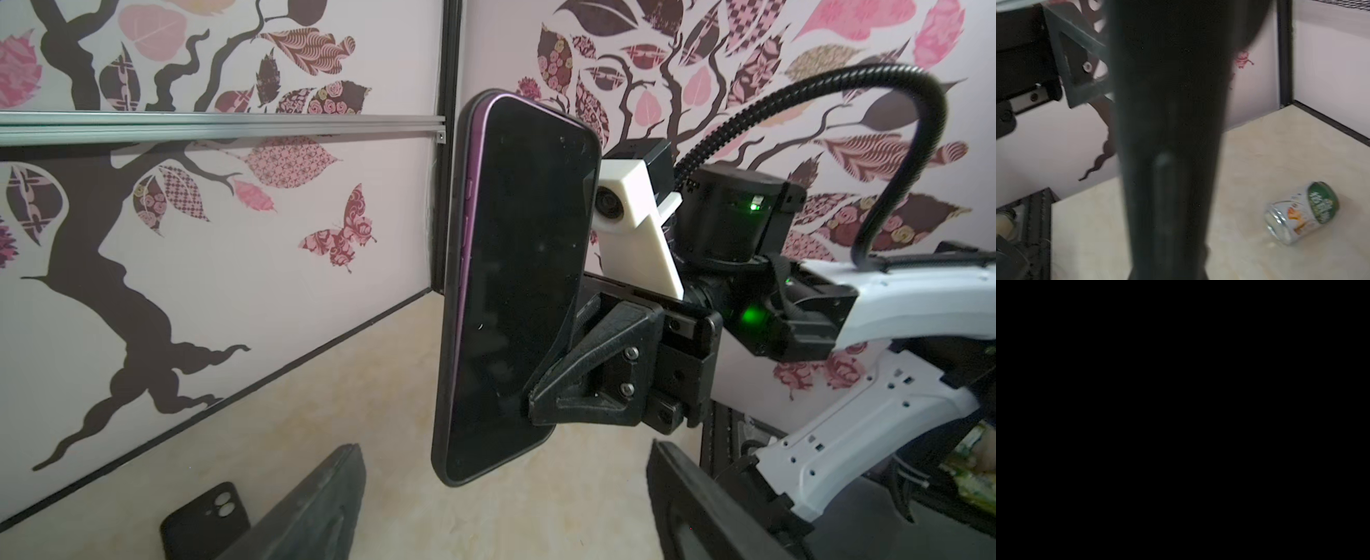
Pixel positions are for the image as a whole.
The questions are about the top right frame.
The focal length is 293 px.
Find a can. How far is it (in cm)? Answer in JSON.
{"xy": [1301, 211], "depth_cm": 47.2}
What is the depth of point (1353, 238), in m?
0.48
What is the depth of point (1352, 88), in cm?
70.1
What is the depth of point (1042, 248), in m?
0.59
